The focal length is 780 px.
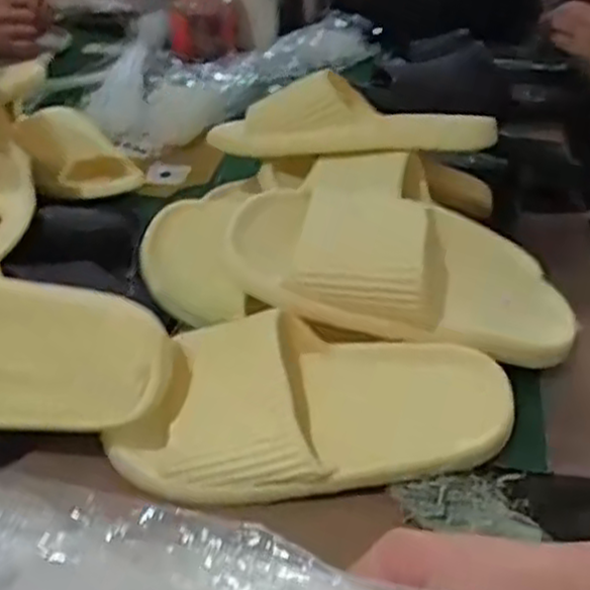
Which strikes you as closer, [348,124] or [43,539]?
[43,539]

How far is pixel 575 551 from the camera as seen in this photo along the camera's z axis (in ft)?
1.308

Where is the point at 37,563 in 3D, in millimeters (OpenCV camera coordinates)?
(-134, 140, 430)

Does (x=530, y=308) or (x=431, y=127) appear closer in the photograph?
(x=530, y=308)

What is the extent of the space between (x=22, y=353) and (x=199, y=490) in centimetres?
14.1

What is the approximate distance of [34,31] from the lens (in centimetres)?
109.8

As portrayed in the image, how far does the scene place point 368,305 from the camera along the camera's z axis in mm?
525

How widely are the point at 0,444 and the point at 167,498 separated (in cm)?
11.6

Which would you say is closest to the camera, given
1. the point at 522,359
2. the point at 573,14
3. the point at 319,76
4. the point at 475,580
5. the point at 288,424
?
the point at 475,580

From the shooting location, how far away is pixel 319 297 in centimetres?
52.8

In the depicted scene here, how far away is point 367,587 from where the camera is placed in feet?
1.327

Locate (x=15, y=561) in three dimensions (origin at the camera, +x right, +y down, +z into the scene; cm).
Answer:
(-14.6, 13.9, 43.2)

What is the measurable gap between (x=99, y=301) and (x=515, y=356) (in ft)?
0.945

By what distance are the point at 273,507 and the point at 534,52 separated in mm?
978

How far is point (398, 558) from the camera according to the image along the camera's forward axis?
16.45 inches

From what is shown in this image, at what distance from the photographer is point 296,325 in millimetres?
535

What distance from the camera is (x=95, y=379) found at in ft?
1.630

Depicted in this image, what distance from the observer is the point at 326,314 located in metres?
0.535

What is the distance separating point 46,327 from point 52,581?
0.149m

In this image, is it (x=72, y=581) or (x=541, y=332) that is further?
(x=541, y=332)

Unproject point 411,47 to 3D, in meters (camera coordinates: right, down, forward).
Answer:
(0.164, -0.347, 1.072)

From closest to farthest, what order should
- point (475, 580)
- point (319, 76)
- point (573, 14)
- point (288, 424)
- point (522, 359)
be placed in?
point (475, 580)
point (288, 424)
point (522, 359)
point (319, 76)
point (573, 14)

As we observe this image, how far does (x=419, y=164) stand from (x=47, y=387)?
354 mm
